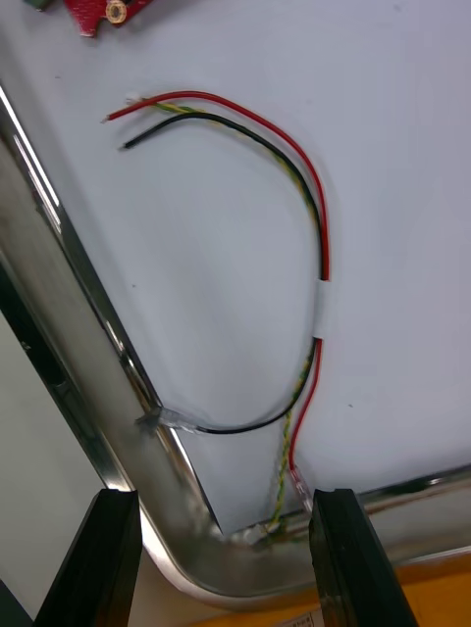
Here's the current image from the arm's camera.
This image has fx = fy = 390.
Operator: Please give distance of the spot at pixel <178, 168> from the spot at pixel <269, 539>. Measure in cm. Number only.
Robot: 16.8
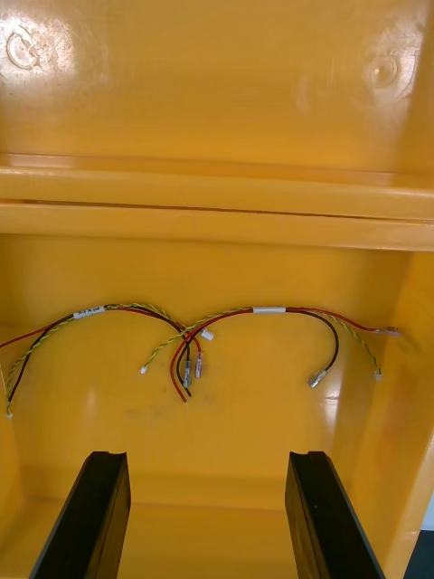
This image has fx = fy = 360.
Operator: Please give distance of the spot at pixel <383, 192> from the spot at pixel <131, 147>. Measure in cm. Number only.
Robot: 14.8
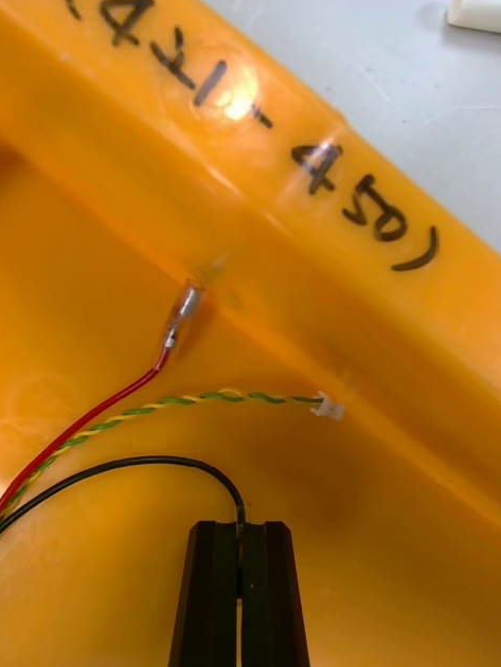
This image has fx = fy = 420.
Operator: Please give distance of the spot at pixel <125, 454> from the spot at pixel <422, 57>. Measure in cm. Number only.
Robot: 14.4
